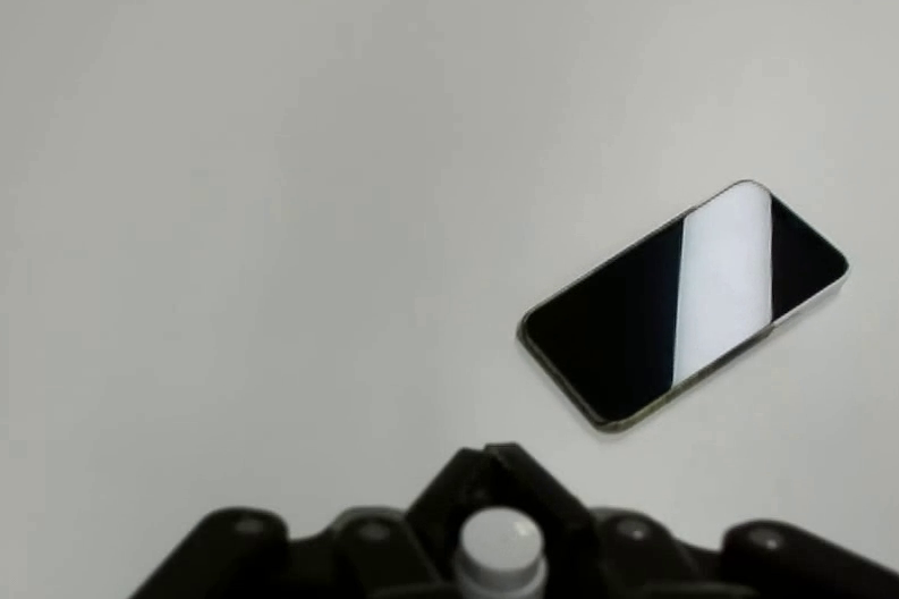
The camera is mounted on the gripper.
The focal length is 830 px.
camera-to-phone distance (cm) = 40.5
the phone span (cm) = 15.0
the phone_width (cm) = 7.6
